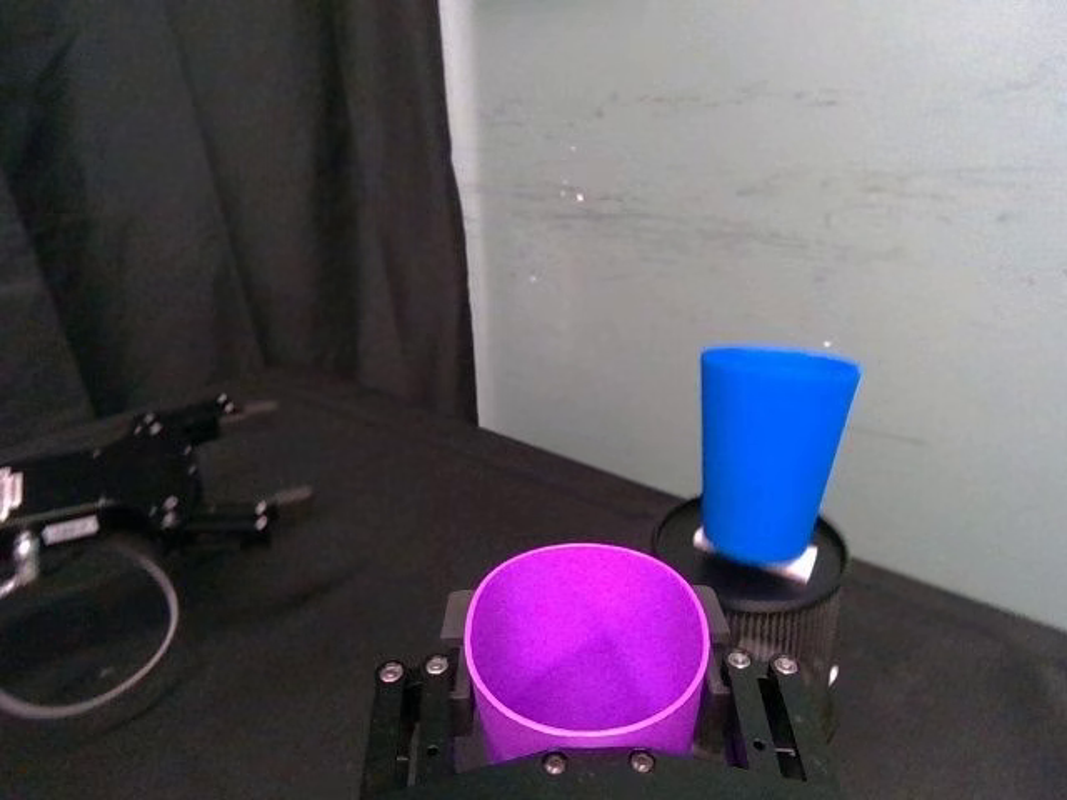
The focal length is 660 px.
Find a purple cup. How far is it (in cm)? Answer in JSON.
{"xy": [587, 640], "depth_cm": 16.7}
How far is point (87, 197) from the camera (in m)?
0.663
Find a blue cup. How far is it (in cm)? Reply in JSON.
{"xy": [776, 407], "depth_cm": 24.5}
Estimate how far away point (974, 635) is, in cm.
36.3
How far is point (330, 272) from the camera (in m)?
0.865
